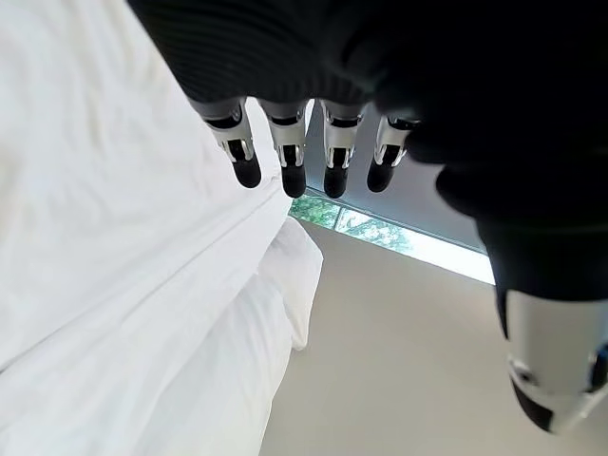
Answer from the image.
<question>depth of the point at (132,47)
Use cm.</question>
<answer>Approximately 26.6 centimeters.</answer>
<question>For this image, determine the depth of the point at (546,391). Use cm.</question>
<answer>It's 6.8 centimeters away.</answer>
<question>Distance of the point at (185,138) from the lens? Use cm.</question>
<answer>The depth is 37.8 centimeters.</answer>
<question>Which object, the point at (546,337) or the point at (47,237), has more distance to the camera?</question>
<answer>The point at (47,237) is deeper.</answer>
<question>Quick check: how far is the point at (546,337) from the point at (546,391)? Use cm.</question>
<answer>Estimated: 1.7 centimeters.</answer>
<question>Which sits in front relative to the camera, the point at (408,395) or the point at (193,427)?</question>
<answer>The point at (193,427) is in front.</answer>
